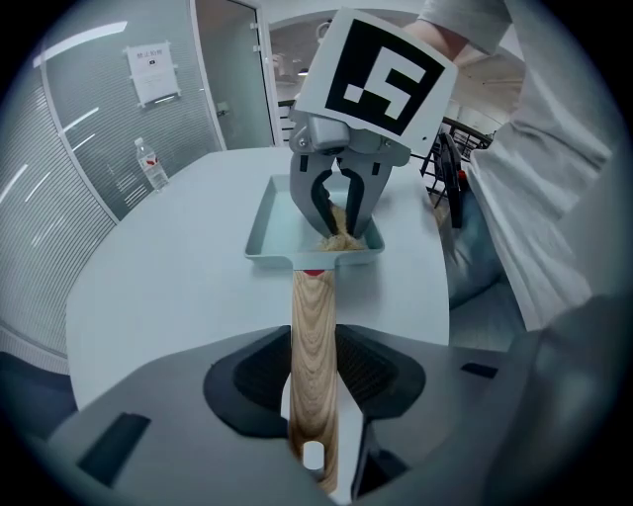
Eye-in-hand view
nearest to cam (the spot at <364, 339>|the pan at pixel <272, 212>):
the spot at <364, 339>
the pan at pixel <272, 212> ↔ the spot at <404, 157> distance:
214 mm
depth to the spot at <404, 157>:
106 mm
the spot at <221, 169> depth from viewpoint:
421 mm
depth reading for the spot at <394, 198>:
282 mm
